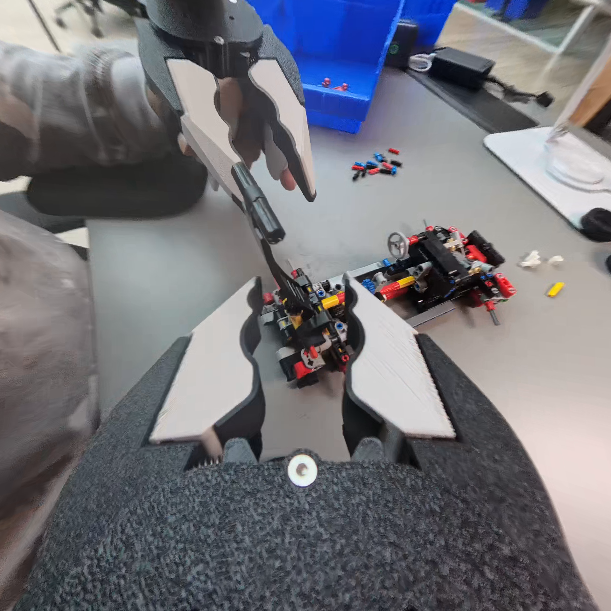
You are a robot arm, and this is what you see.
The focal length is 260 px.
[request] Between pixel (264, 225) and pixel (0, 337), which is at greater depth?
[reply] Pixel (0, 337)
[request] From where the camera is, is pixel (80, 139) the more distant one compared to pixel (426, 414)?
[reply] Yes
[request] Straight-line distance, pixel (0, 337) to pixel (426, 414)? (in centimeters)
[reply] 20.7 cm
[request] Next: pixel (486, 174) or pixel (455, 90), which is closer to the camera?
[reply] Pixel (486, 174)
